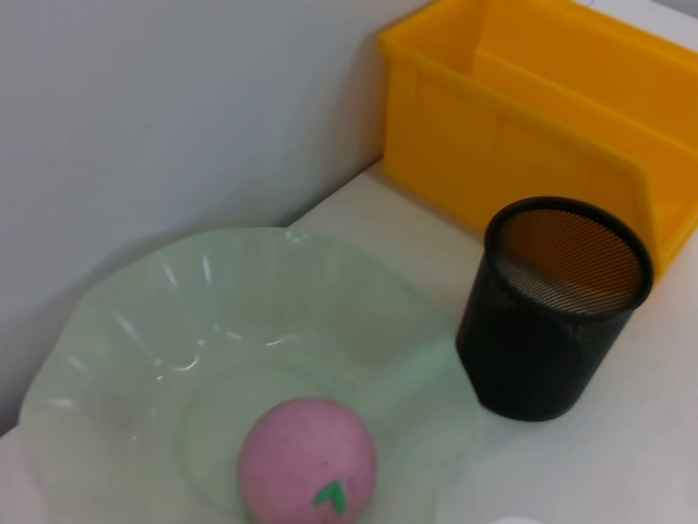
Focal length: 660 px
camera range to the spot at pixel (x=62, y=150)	31.5 cm.
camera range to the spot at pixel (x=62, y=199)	33.2 cm.
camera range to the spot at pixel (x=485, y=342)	36.2 cm.
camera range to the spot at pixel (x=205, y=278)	39.5 cm.
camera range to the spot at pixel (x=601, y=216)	35.7 cm.
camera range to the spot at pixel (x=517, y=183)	42.8 cm.
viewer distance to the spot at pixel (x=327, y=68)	42.5 cm.
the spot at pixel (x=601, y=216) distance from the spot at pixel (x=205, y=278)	22.5 cm.
